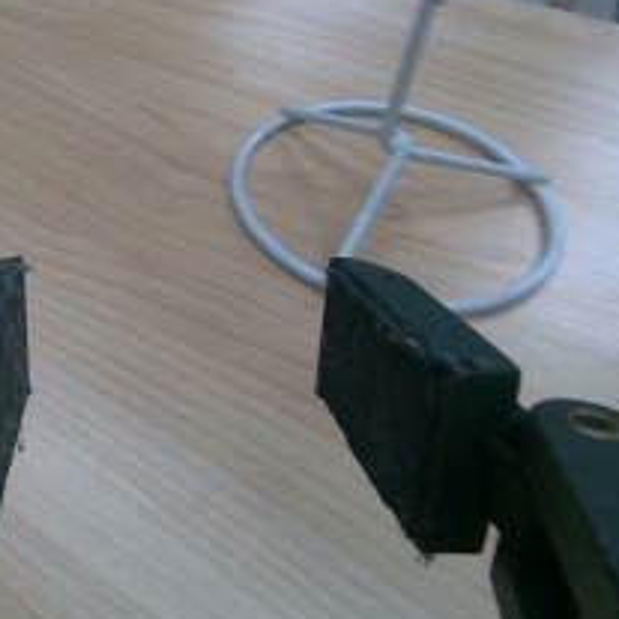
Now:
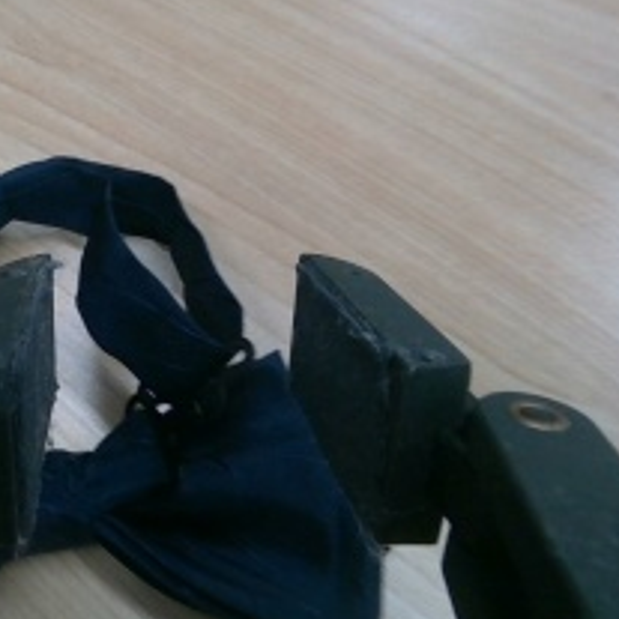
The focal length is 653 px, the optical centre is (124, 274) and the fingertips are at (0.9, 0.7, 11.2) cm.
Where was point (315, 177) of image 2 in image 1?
out of view
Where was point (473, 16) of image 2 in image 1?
[84, 70]
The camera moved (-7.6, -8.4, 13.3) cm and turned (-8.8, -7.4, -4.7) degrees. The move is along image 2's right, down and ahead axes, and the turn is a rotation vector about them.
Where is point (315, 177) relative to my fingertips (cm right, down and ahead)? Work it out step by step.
Match in image 1: out of view, so can't triangulate
Depth by eye ≈ 17.0 cm
Right of the camera = (x − centre x) × depth / focal length = (315 − 124) × 17.0 / 653 = 5.0 cm
Down from the camera = (y − centre y) × depth / focal length = (177 − 274) × 17.0 / 653 = -2.5 cm
From the fingertips = (right, down, depth) − fingertips = (5.0, -2.5, 17.0) − (0.9, 0.7, 11.2) = (4.1, -3.2, 5.8) cm
Between the fingers? no
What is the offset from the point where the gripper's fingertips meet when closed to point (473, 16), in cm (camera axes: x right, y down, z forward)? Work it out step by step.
Match in image 1: (84, 70)
Lens distortion: small
Corrected for the turn = (84, 70) rotated by (8.8, 7.4, 4.7) degrees = (191, -46)
Parallax in x = 191 − 473 = -282 px
Pixels from centre = 191 − 124 = 67 px
Depth = (focal length × move right − pixels from centre × move ahead) / parallax = (653 × (-7.6) − 67 × 13.3) / (-282) = (-4962.8 − 891.1) / (-282) = -5853.9 / (-282) = 20.8 cm
Right of the camera ≈ 11.3 cm
Down from the camera ≈ -8.3 cm
From the fingertips = (right, down, depth) − fingertips = (11.3, -8.3, 20.8) − (0.9, 0.7, 11.2) = (10.4, -9.0, 9.6) cm
Between the fingers? no
